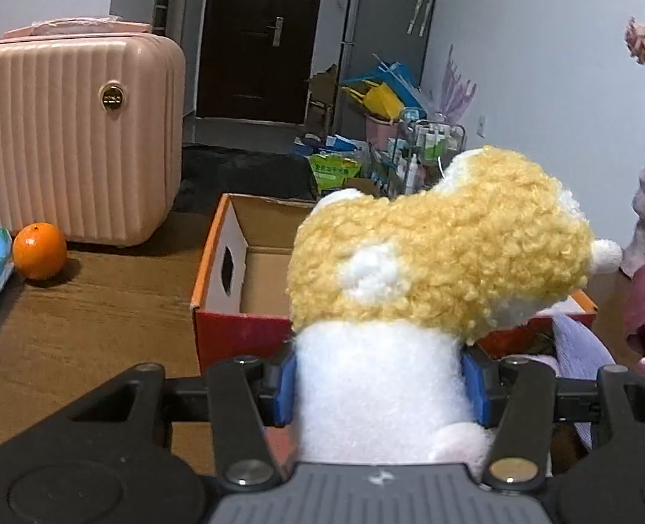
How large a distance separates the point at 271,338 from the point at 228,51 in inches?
183.07

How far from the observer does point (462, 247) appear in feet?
0.39

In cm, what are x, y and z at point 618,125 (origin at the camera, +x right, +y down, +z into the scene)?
(72.2, -33.1, 90.9)

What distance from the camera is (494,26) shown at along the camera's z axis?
5.400 feet

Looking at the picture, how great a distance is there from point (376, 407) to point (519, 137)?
5.164 ft

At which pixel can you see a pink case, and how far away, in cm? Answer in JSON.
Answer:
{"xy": [65, 140], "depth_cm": 41.3}

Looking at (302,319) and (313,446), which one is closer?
(313,446)

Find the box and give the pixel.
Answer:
[240, 285]

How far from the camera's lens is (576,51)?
3.527 ft

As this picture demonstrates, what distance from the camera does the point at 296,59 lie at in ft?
14.28

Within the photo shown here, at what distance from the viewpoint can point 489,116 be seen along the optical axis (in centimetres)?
169.9

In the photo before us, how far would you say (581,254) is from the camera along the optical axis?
0.12m

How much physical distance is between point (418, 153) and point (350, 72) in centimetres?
113.3

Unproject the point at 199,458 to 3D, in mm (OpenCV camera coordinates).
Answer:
(-83, 128, 271)

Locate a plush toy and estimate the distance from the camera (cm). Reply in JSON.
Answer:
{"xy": [434, 243], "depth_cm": 12.0}

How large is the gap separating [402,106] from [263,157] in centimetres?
140.8

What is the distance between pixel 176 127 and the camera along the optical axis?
0.51 metres

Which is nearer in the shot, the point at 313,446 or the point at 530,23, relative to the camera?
the point at 313,446

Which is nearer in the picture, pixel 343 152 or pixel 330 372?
pixel 330 372

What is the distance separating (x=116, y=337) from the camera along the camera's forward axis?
364mm
